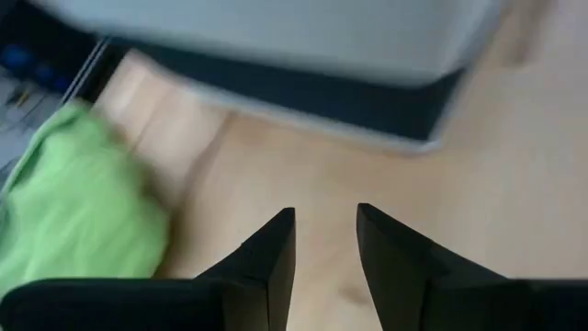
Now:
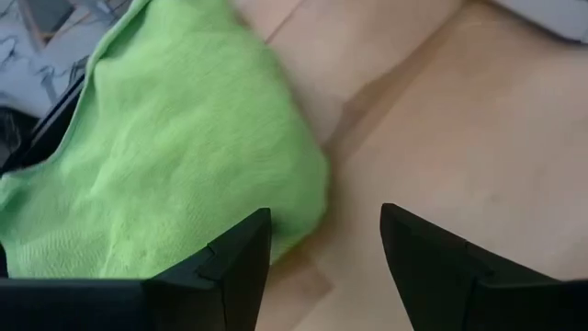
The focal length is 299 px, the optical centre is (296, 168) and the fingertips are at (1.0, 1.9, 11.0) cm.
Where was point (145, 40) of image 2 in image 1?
[43, 168]
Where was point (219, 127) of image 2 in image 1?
[94, 221]
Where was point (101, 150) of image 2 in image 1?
[26, 252]
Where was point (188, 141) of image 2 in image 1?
[78, 234]
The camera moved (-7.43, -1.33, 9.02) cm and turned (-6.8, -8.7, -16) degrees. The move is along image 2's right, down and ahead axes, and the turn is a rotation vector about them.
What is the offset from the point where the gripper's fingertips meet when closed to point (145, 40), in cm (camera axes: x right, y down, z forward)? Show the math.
Same point in image 1: (43, 168)
Lens distortion: too large to triangulate
Depth: about 16.4 cm
Right of the camera = (x - centre x) * depth / focal length = (145 - 296) * 16.4 / 299 = -8.3 cm
Down from the camera = (y - centre y) * depth / focal length = (40 - 168) * 16.4 / 299 = -7.0 cm
Offset = (right, down, depth) - fingertips = (-8.3, -7.0, 16.4) - (1.0, 1.9, 11.0) = (-9.3, -8.9, 5.4) cm
Is that point where the fingertips would close? no
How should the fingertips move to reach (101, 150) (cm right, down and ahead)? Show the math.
Same point in image 1: (26, 252)
Lens distortion: too large to triangulate
Depth: about 17.0 cm
Right of the camera = (x - centre x) * depth / focal length = (101 - 296) * 17.0 / 299 = -11.1 cm
Down from the camera = (y - centre y) * depth / focal length = (150 - 168) * 17.0 / 299 = -1.0 cm
Offset = (right, down, depth) - fingertips = (-11.1, -1.0, 17.0) - (1.0, 1.9, 11.0) = (-12.1, -2.9, 6.0) cm
Is that point where the fingertips would close? no
